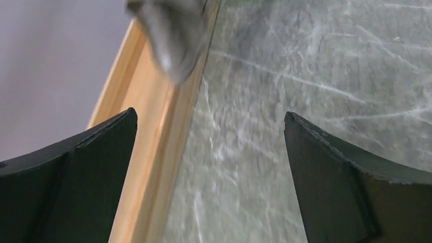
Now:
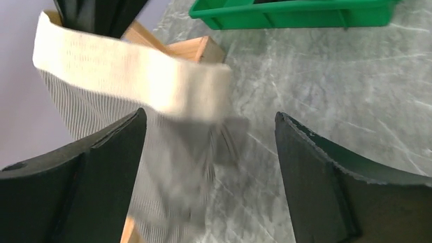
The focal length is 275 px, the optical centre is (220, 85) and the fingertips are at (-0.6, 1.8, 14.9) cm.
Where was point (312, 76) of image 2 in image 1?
[299, 5]
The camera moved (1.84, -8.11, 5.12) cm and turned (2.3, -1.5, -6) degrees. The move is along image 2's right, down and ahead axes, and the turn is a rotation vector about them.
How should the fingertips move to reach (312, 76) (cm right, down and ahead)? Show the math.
Match in image 1: (299, 5)
Lens distortion: small
With the camera's turn undone = (299, 5) rotated by (-2.3, 1.5, 6) degrees = (313, 25)
Parallax in y = 25 - 76 = -51 px
Pixels from centre = 25 - 85 = -60 px
Depth = (focal length * move down - pixels from centre * move ahead) / parallax = (275 * (-8.11) - (-60) * 5.12) / (-51) = (-2230.25 - (-307.2)) / (-51) = -1923.05 / (-51) = 37.7 cm
Right of the camera = (x - centre x) * depth / focal length = (312 - 220) * 37.7 / 275 = 12.6 cm
Down from the camera = (y - centre y) * depth / focal length = (76 - 85) * 37.7 / 275 = -1.2 cm
Offset = (right, down, depth) - fingertips = (12.6, -1.2, 37.7) - (-0.6, 1.8, 14.9) = (13.2, -3.0, 22.8) cm
Would the fingertips close on that exact spot? no
